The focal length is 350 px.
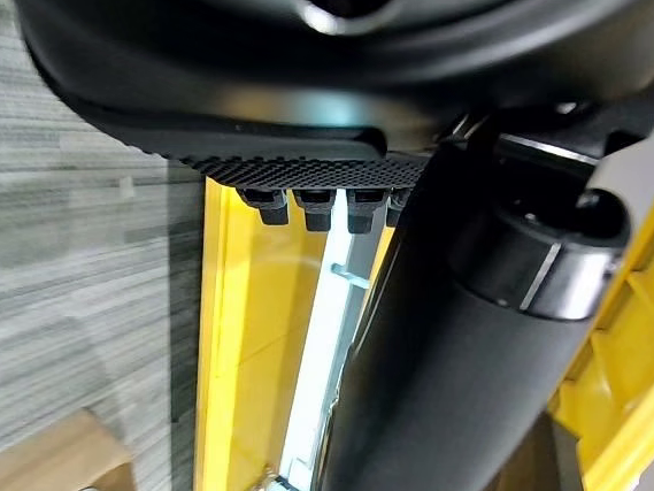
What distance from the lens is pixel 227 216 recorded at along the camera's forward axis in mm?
757

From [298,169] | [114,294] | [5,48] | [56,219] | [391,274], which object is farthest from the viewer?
[114,294]

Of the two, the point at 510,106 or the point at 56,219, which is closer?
the point at 510,106

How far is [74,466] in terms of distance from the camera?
0.736 m

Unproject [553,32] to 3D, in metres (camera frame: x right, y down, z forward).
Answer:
(0.026, -0.024, 0.039)

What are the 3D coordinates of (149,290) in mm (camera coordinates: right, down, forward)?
(-462, 119, 935)

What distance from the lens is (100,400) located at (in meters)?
0.921

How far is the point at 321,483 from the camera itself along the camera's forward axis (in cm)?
8.8

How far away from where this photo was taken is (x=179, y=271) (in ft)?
3.268

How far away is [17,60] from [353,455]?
2.525ft

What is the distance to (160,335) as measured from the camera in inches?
40.07

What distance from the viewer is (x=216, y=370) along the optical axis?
91.1 cm

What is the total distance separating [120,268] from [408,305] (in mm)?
933

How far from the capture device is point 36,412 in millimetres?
793

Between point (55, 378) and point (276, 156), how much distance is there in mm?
1003

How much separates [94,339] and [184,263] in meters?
0.275

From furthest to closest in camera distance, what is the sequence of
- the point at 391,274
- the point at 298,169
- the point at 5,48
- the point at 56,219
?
the point at 56,219 > the point at 5,48 > the point at 298,169 > the point at 391,274

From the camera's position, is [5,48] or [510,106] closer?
[510,106]

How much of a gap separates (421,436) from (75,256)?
878 mm

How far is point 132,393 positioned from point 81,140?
696 millimetres

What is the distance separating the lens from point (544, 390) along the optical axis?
57mm

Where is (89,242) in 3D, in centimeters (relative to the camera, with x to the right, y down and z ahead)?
(-50.3, -0.6, 76.7)

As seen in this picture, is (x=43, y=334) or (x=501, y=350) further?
(x=43, y=334)
